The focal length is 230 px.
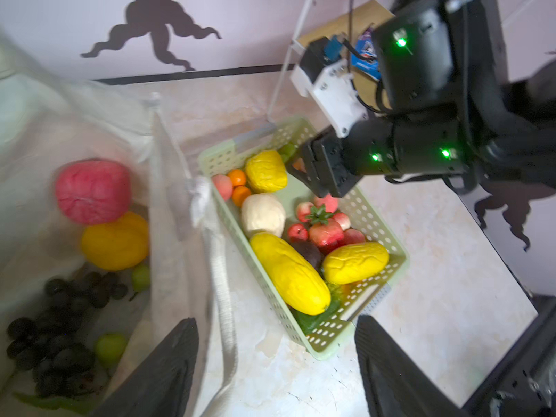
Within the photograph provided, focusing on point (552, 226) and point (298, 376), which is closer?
point (298, 376)

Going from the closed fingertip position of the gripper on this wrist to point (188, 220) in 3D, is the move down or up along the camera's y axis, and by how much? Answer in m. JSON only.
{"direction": "up", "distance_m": 0.040}

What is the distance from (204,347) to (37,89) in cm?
21.1

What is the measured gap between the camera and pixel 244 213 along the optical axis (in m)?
0.341

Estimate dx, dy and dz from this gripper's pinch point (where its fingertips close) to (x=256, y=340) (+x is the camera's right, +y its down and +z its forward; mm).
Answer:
(-29, 126, 241)

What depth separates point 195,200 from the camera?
0.145 metres

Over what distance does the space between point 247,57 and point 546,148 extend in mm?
565

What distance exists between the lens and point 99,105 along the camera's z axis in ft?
0.498

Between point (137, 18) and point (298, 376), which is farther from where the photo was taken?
point (137, 18)

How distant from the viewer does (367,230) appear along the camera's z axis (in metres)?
0.405

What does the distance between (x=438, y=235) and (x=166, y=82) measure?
639 mm

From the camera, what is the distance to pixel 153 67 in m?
0.463

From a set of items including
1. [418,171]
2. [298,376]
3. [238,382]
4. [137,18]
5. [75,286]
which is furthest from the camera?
[137,18]

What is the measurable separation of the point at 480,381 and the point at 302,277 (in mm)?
398

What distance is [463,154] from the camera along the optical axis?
17.3cm

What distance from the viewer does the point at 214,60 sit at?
51.5 centimetres

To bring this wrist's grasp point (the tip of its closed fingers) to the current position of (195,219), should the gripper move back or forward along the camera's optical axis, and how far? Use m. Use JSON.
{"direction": "forward", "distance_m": 0.050}

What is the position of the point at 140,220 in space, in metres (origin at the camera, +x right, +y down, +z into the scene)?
(-0.177, 0.014, 0.298)

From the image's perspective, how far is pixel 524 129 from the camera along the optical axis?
0.141m

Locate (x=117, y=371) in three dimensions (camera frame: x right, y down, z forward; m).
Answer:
(-0.181, 0.171, 0.267)

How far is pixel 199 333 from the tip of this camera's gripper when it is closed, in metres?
0.068

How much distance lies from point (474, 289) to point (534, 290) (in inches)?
8.92

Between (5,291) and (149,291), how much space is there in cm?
13.2

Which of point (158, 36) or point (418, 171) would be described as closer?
point (418, 171)

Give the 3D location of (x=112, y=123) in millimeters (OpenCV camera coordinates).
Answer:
(-119, -57, 163)

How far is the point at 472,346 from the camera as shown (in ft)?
1.419

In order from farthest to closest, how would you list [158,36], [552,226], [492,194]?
[492,194]
[552,226]
[158,36]
